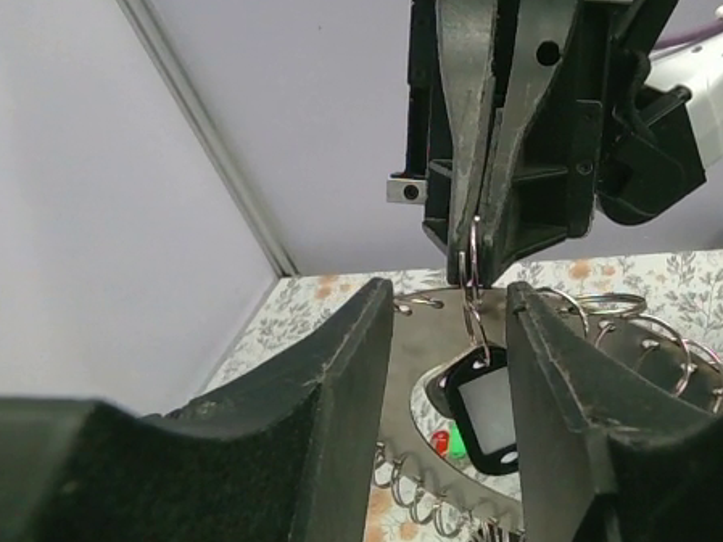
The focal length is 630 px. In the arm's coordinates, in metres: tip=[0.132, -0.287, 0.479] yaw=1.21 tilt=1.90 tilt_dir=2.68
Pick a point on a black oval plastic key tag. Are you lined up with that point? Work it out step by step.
Black oval plastic key tag: pixel (479, 380)
Spot straight below the gripper: (449, 317)
Error right in the image ≈ 0.003 m
Error up in the image ≈ -0.008 m
Image right, in the arm's axes = (cos(yaw), sin(yaw)) = (cos(1.21), sin(1.21)) = (0.353, 0.936)
Image up, in the arm's axes = (-sin(yaw), cos(yaw)) = (-0.936, 0.353)
Move = error right · image right + error up · image up = 0.003 · (0.353, 0.936) + (-0.008) · (-0.936, 0.353) = (0.009, 0.000) m
Target = tip + move = (0.132, -0.287) + (0.009, 0.000) = (0.141, -0.287) m
Distance to move = √(0.009² + 0.000²) = 0.009 m
Lined up (within 0.02 m)? 0.009 < 0.02, so yes
